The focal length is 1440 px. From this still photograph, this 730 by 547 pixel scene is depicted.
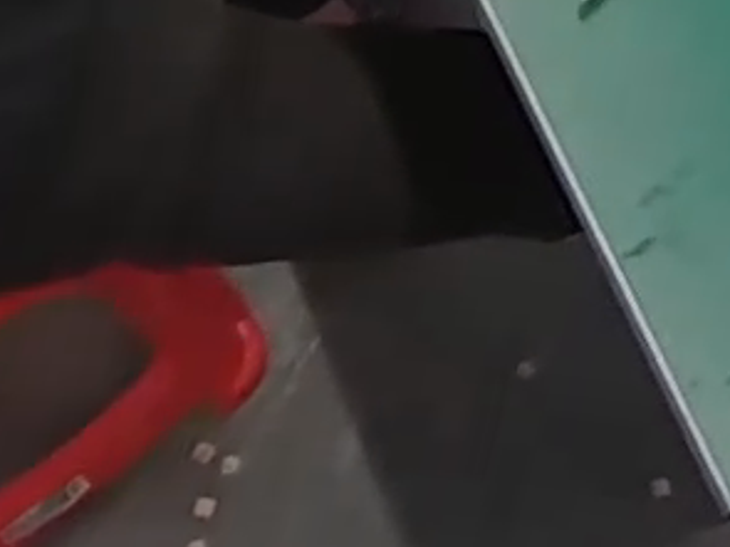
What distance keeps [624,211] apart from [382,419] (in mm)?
744

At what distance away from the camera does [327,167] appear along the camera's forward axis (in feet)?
2.827

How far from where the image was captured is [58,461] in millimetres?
1141

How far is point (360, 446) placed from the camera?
1.270 metres

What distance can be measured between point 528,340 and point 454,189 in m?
0.384

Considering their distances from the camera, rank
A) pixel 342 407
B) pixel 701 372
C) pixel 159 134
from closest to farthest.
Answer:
1. pixel 701 372
2. pixel 159 134
3. pixel 342 407

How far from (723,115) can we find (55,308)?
1.937 ft

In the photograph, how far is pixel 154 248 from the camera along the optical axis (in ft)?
2.730

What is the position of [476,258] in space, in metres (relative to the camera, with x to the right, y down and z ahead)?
(0.097, -0.013, 1.244)

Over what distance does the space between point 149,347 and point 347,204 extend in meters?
0.334

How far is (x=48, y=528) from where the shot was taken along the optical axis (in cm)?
119.3

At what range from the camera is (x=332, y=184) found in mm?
868

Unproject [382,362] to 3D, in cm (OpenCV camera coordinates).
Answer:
(1.7, 7.6, 125.3)

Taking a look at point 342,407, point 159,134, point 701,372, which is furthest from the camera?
point 342,407

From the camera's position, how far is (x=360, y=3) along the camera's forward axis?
130.6 centimetres

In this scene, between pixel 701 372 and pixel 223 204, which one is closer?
pixel 701 372

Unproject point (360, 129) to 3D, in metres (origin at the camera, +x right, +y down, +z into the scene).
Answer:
(-0.002, -0.085, 0.859)

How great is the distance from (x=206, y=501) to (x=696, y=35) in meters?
0.793

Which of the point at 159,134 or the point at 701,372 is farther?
the point at 159,134

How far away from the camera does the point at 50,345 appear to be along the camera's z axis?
3.431 ft

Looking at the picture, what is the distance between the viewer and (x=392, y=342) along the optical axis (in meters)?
1.252

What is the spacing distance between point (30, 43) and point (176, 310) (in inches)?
15.73
